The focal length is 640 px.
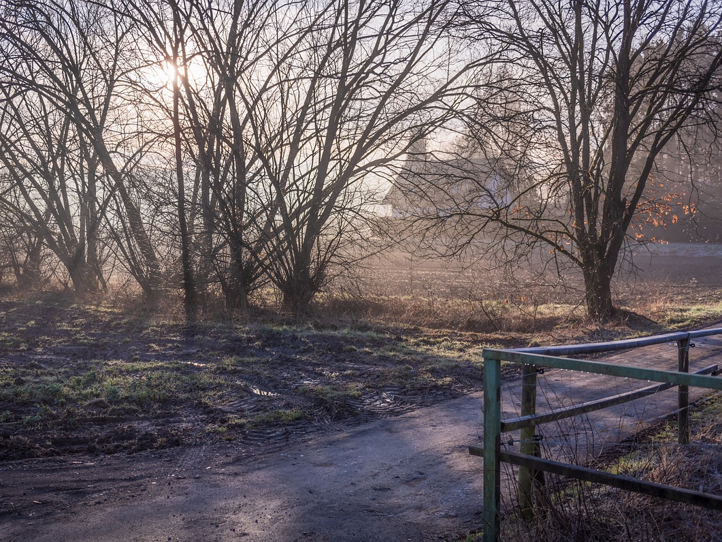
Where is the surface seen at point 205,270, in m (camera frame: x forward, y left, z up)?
(15.73, 3.85, 0.01)

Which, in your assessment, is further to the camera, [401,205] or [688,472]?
[401,205]

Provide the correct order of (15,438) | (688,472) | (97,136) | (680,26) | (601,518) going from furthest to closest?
(97,136), (680,26), (15,438), (688,472), (601,518)

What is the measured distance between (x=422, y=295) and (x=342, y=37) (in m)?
8.41

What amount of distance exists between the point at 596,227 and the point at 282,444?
39.2 feet

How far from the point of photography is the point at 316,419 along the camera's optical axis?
670 centimetres

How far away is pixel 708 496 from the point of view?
2786 mm

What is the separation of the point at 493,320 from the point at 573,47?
20.9 feet

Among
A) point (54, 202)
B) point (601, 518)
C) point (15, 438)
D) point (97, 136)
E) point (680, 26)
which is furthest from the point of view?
point (54, 202)

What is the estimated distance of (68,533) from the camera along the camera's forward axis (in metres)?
3.88

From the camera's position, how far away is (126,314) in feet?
52.2

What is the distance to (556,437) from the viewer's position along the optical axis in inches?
160

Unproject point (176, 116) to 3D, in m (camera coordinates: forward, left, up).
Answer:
(14.34, 4.18, 3.49)

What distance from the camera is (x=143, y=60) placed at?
48.0 ft

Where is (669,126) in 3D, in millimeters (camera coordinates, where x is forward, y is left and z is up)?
(14687, -6885, 3221)

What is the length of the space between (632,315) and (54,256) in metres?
19.7

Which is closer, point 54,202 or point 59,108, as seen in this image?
point 59,108

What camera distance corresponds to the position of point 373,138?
15.7 metres

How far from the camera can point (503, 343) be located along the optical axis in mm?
12121

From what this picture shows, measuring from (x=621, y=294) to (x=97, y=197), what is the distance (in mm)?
18818

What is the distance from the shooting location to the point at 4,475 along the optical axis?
4769 millimetres

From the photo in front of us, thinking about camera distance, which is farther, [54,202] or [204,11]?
[54,202]

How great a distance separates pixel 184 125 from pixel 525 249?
27.6 feet
